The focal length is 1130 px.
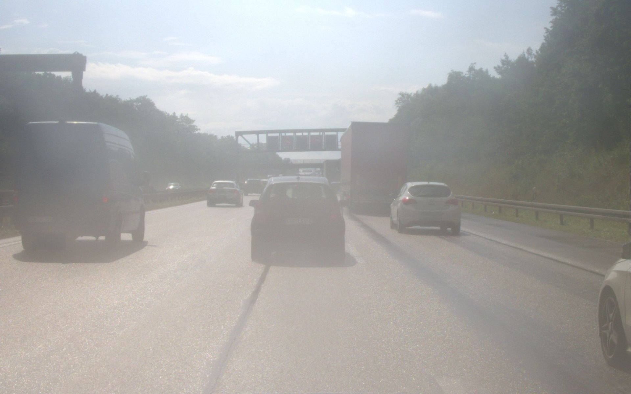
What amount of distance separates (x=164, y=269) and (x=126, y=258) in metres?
2.66

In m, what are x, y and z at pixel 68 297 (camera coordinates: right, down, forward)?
(-3.11, 1.32, 14.27)

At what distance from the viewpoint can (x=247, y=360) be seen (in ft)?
31.2

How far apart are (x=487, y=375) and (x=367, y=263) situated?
37.7 ft

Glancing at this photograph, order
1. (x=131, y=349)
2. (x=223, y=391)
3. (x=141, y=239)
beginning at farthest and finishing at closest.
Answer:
(x=141, y=239), (x=131, y=349), (x=223, y=391)

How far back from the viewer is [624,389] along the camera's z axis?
8331mm

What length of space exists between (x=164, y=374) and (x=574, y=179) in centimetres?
4483

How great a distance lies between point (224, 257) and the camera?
22.0 m

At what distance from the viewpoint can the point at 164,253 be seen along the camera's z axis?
22562 millimetres

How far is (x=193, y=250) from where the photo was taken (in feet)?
78.2

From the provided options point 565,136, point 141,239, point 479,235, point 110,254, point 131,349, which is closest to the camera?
point 131,349

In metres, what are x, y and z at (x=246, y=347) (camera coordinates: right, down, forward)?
(-0.60, 1.38, 10.14)

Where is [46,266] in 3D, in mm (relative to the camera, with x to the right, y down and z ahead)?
(-4523, 1237, 19093)

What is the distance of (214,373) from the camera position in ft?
29.3

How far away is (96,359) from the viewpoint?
9542 mm

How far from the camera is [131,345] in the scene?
10.2m

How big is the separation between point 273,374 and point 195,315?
354 centimetres

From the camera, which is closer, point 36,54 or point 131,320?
point 131,320

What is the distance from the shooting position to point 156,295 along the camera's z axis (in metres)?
14.5

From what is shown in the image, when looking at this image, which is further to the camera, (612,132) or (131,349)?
(612,132)

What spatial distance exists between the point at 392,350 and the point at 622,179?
3731 centimetres

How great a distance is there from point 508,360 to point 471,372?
0.90m

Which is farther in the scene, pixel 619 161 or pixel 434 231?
pixel 619 161
